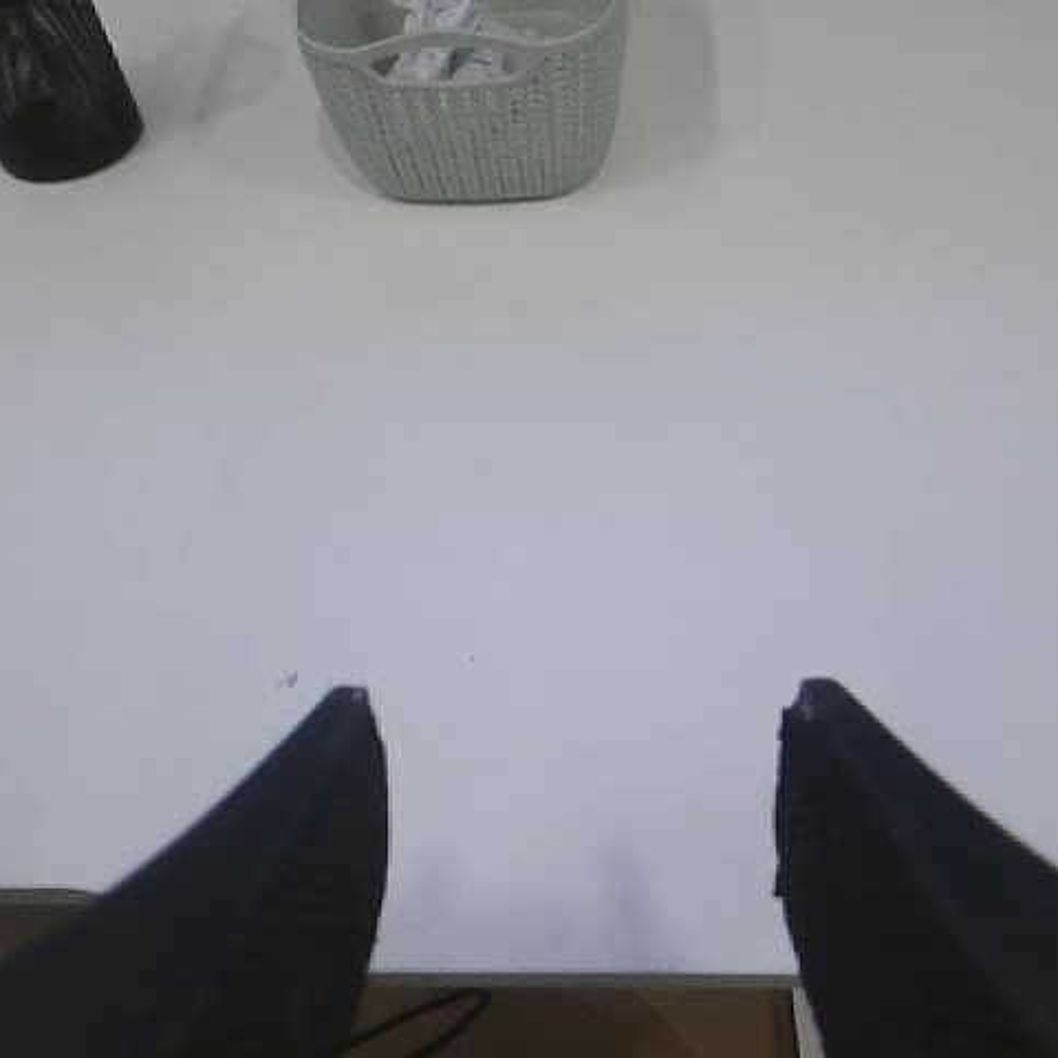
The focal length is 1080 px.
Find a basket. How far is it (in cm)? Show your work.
Pixel: (527, 133)
Endpoints: (322, 101), (616, 101)
Apparent size = 616 - 322 = 294 px
Actual size ≈ 13.9 cm
Distance = focal length * actual size / apparent size = 1080 * 13.9 / 294 = 51.1 cm
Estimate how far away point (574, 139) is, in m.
0.53
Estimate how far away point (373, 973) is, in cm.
33.3
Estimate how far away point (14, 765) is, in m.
0.38
